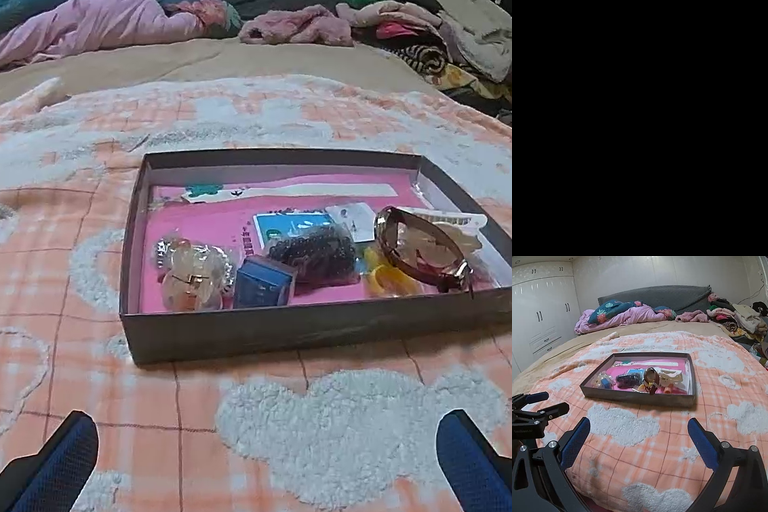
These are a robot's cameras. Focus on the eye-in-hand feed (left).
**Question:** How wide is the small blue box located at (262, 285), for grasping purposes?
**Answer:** 1.3 in

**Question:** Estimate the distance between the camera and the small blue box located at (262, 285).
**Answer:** 9.3 in

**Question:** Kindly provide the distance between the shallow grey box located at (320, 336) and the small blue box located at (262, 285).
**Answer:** 1.9 in

